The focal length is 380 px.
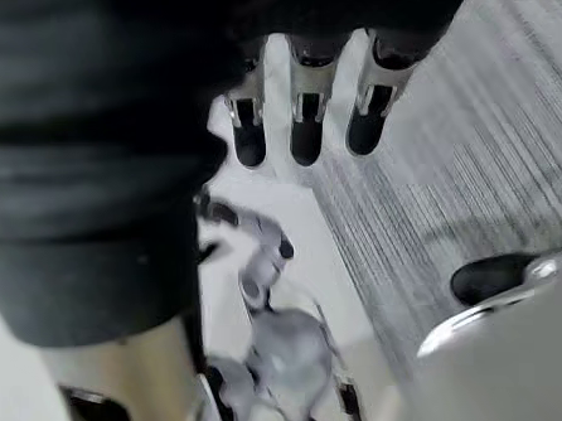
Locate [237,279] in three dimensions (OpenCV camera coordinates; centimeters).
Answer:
(-4.3, 6.6, 36.6)

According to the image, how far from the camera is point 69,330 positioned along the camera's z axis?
0.06 meters

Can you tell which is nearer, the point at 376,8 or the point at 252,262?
the point at 376,8

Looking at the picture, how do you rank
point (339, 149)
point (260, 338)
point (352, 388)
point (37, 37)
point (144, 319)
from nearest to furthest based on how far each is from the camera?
point (37, 37), point (144, 319), point (260, 338), point (352, 388), point (339, 149)

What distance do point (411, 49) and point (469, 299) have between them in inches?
20.14

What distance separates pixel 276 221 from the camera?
0.49 metres

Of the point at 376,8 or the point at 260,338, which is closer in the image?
the point at 376,8

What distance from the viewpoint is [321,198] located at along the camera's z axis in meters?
0.65

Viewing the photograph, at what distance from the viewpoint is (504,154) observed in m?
0.52

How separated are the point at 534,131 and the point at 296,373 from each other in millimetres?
431

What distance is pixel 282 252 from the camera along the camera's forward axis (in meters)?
0.46

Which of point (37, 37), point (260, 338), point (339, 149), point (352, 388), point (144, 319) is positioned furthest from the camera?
point (339, 149)

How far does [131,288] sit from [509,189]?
0.56m

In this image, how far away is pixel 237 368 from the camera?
316mm

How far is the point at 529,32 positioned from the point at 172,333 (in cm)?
61.9

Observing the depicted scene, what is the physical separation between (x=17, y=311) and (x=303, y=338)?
38.2 cm

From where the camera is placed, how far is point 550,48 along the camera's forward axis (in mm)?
500

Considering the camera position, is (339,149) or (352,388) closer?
(352,388)

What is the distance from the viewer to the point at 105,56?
0.157 feet

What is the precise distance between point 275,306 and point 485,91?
41.6 centimetres

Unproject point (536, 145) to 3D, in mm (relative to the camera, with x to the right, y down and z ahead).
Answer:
(332, -85, 502)

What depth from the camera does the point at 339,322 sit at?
20.26 inches

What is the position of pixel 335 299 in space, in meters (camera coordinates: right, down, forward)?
(0.076, 0.125, 0.535)
